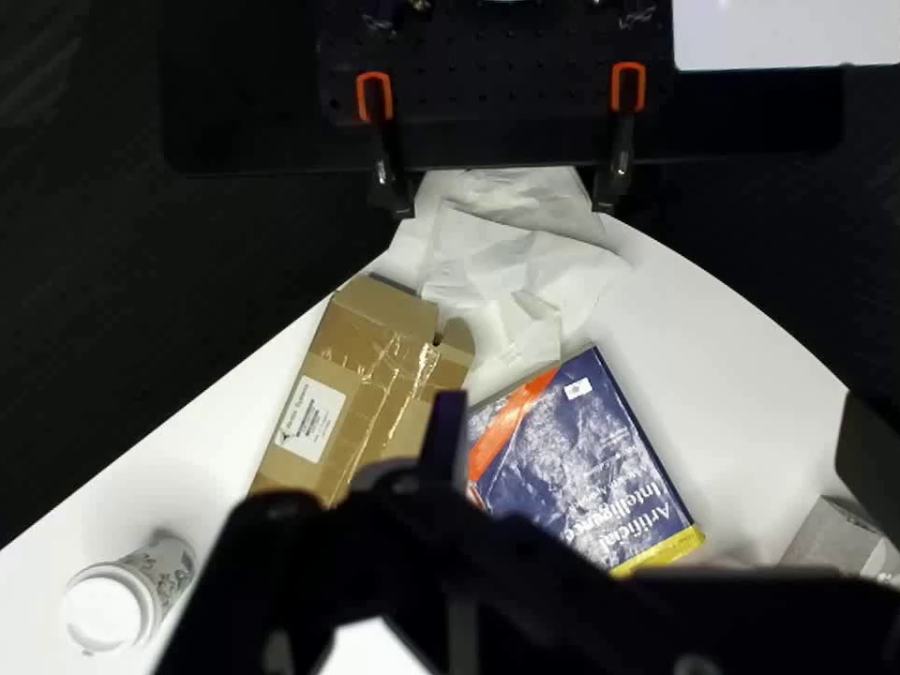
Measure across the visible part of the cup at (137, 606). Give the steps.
Actual size ≈ 7.8 cm
Endpoints: (115, 561), (151, 636)
Size in the image = sqrt((151 - 115)^2 + (636 - 561)^2) = 83 px
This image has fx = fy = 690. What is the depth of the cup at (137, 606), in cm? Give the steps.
Depth = focal length * actual size / size in the image = 690 * 7.8 / 83 = 64.8 cm
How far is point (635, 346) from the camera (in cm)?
71.6
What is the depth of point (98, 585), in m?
0.623
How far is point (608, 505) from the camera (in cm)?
70.8
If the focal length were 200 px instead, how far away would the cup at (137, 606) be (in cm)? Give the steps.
Depth = focal length * actual size / size in the image = 200 * 7.8 / 83 = 18.8 cm
